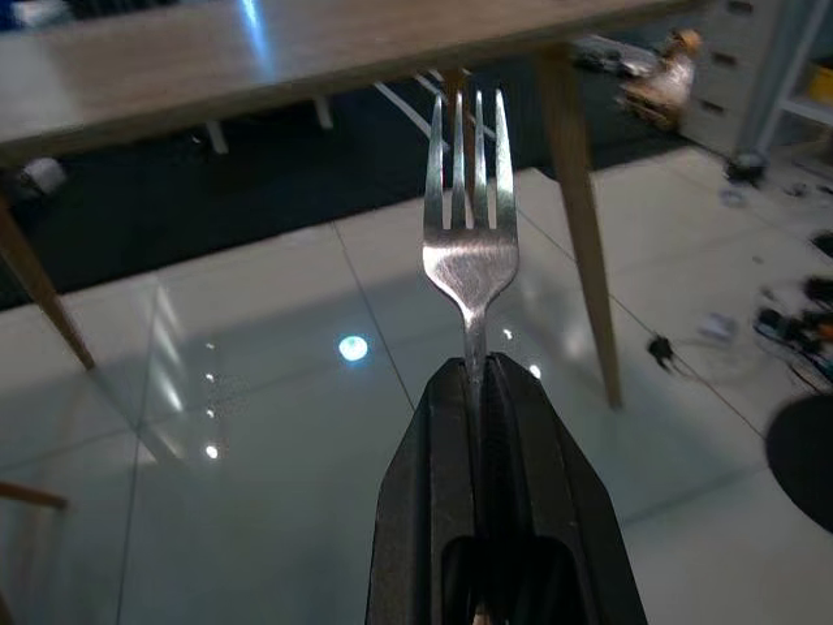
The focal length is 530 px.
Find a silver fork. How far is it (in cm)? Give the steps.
Location: (470, 263)
Edges: (423, 257), (516, 251)
Apparent size = √((516 - 423)² + (257 - 251)²) = 93 px
True size ≈ 2.2 cm
Depth = focal length × true size / apparent size = 530 × 2.2 / 93 = 12.5 cm
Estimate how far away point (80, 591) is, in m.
0.825
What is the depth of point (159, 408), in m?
1.087
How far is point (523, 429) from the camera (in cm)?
8.1
